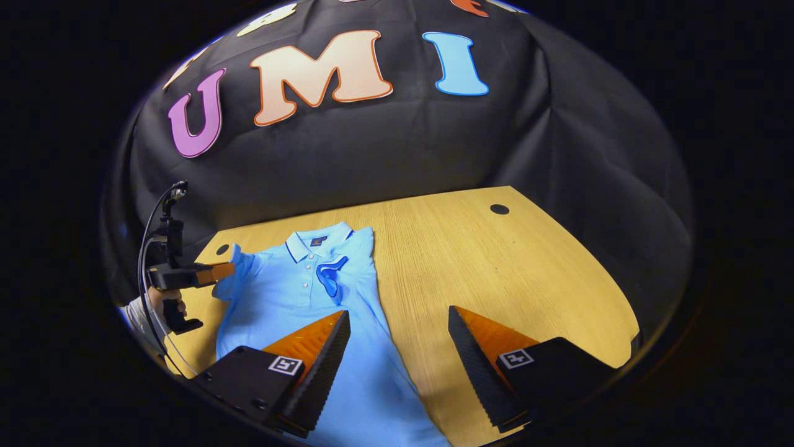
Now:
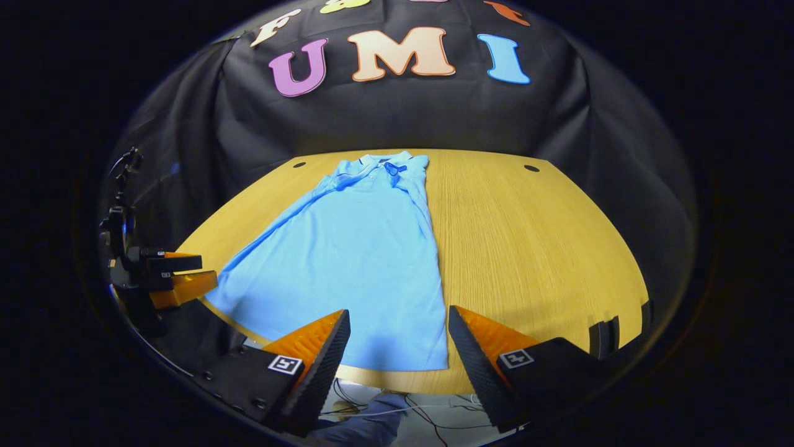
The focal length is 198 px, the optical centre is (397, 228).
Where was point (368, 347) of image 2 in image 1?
out of view
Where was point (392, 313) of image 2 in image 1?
out of view
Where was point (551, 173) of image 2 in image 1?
[518, 205]
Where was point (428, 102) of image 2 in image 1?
[357, 140]
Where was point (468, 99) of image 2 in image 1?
[410, 128]
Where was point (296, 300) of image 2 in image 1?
out of view
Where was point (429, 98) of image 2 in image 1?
[358, 134]
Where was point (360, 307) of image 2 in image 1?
out of view
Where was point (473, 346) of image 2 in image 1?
on the gripper
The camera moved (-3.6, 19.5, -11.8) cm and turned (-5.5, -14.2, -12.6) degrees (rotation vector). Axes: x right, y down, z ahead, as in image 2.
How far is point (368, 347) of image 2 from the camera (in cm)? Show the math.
In image 1: out of view, so can't triangulate
Depth ≈ 17.2 cm
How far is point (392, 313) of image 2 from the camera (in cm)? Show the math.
In image 1: out of view, so can't triangulate
Depth ≈ 20.4 cm
